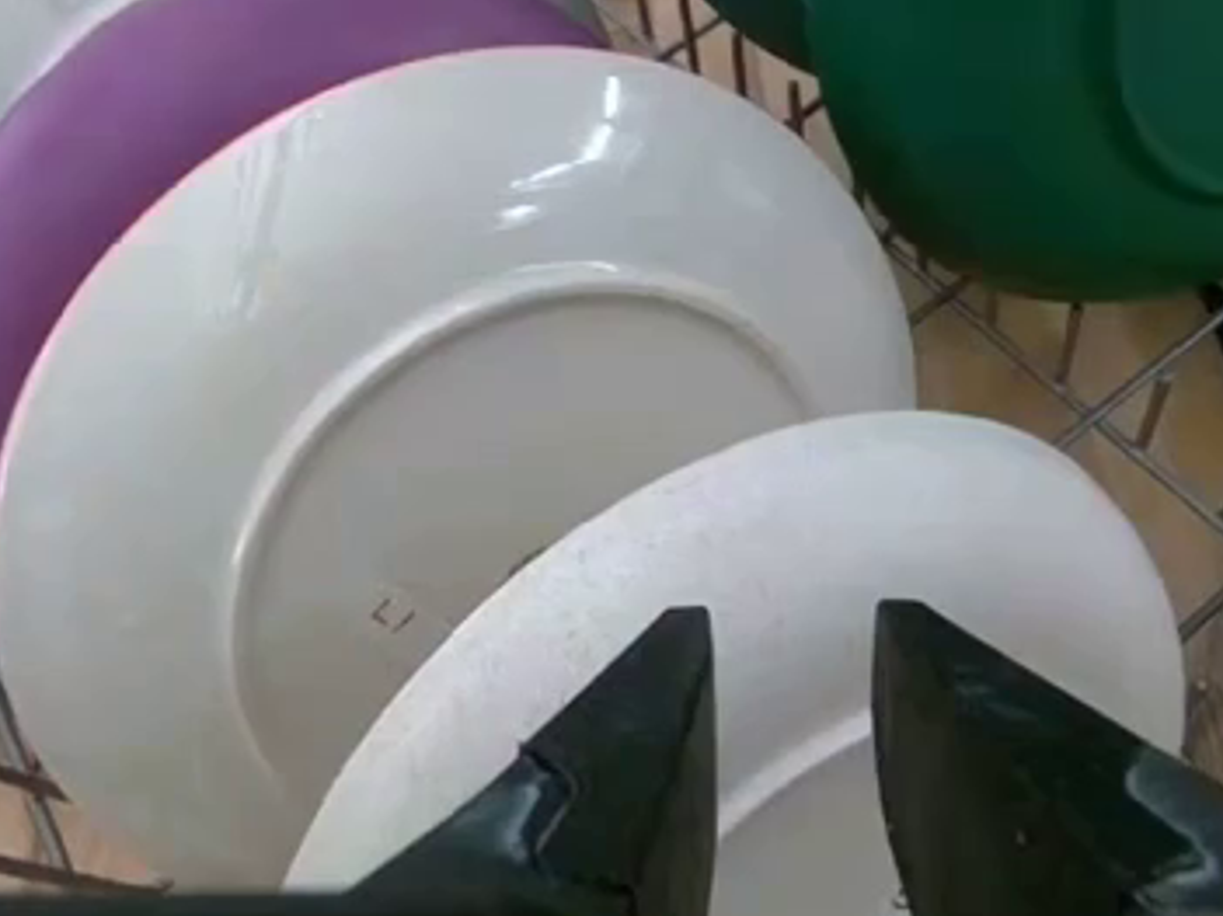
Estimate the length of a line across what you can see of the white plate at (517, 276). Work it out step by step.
True span ~ 18.5 cm
Opposite edges: (14, 693), (771, 123)
Span in the image = sqrt((771 - 14)**2 + (693 - 123)**2) = 948 px
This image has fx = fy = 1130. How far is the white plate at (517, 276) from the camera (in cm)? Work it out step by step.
Distance from the camera = focal length * true span / span in the image = 1130 * 18.5 / 948 = 22.1 cm
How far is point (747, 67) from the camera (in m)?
0.483
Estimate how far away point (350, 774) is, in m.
0.160
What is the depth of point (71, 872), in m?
0.367
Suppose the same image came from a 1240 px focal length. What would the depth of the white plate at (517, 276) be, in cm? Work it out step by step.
Distance from the camera = focal length * true span / span in the image = 1240 * 18.5 / 948 = 24.2 cm
